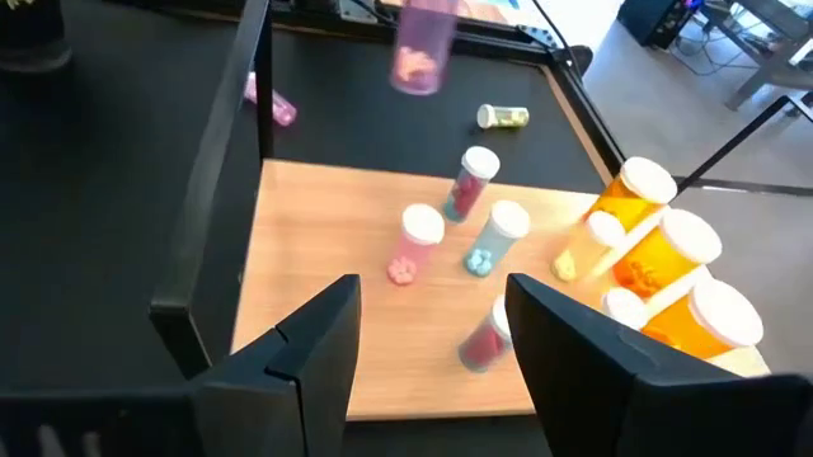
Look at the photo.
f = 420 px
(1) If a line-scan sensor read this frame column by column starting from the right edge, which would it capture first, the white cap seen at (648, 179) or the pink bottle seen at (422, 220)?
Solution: the white cap
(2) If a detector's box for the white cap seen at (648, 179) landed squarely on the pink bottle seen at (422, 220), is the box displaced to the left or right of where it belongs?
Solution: left
